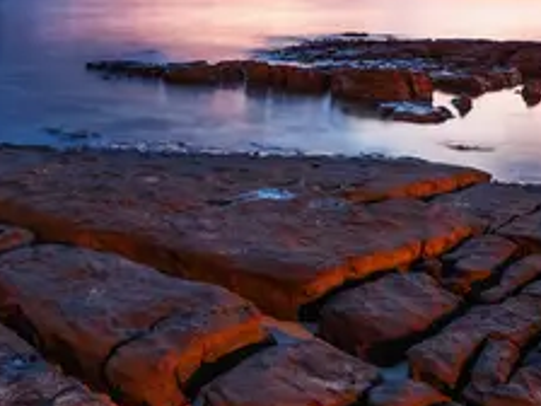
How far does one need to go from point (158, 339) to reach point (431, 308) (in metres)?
2.17

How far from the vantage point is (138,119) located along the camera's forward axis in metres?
17.5

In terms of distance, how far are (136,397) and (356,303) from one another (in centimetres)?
195

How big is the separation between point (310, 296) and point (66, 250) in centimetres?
212

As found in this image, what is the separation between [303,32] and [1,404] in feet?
172

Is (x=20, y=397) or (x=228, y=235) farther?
(x=228, y=235)

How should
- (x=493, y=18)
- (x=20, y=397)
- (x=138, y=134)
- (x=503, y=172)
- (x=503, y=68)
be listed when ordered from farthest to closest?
1. (x=493, y=18)
2. (x=503, y=68)
3. (x=138, y=134)
4. (x=503, y=172)
5. (x=20, y=397)

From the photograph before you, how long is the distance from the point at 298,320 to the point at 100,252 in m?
1.78

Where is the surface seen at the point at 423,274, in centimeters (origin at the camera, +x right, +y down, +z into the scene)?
(129, 58, 628)

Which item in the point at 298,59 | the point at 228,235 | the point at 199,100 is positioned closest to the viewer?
the point at 228,235

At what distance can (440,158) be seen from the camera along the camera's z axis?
45.2 ft

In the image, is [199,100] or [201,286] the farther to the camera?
[199,100]

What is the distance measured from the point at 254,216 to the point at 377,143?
8263mm

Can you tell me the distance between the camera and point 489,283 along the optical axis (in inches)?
247

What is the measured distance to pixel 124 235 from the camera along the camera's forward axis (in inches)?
263

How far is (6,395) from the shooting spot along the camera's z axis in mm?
4237

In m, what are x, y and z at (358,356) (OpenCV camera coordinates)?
(0.61, 1.06, 5.25)

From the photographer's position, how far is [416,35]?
5190 cm

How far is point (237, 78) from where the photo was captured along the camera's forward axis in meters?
24.5

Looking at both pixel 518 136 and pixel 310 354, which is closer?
pixel 310 354

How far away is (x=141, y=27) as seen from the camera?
53.9 meters

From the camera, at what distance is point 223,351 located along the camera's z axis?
480 cm

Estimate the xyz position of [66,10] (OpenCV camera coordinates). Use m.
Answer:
(-22.66, -21.29, 73.67)
